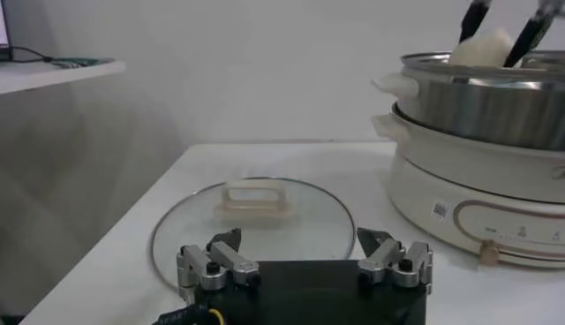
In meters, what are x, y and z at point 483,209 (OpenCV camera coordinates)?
(0.219, 0.049, 0.318)

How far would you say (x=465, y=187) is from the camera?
0.325 m

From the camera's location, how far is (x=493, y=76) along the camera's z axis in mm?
273

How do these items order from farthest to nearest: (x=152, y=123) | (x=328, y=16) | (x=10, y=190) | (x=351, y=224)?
1. (x=10, y=190)
2. (x=152, y=123)
3. (x=328, y=16)
4. (x=351, y=224)

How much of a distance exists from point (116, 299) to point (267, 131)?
502mm

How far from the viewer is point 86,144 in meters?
0.768

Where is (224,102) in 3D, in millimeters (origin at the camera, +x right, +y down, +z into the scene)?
(-148, -154, 709)

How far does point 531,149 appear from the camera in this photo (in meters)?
0.271

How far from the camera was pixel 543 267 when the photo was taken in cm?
32.2

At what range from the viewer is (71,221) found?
0.870 m

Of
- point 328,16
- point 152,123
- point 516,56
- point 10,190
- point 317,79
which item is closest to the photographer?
point 516,56

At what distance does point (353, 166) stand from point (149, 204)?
390 millimetres

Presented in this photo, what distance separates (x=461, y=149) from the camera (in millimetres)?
315

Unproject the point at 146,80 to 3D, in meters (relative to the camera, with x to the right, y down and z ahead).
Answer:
(-0.337, -0.204, 0.697)

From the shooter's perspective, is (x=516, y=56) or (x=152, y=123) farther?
(x=152, y=123)

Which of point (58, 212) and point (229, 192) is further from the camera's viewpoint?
point (58, 212)

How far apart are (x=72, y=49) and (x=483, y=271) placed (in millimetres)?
897

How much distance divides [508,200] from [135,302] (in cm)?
40.8

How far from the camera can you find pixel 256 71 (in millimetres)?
676

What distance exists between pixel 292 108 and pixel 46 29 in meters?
0.594

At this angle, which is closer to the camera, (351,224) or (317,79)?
(351,224)

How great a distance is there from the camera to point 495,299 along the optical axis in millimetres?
298

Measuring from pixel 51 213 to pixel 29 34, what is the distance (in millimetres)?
499
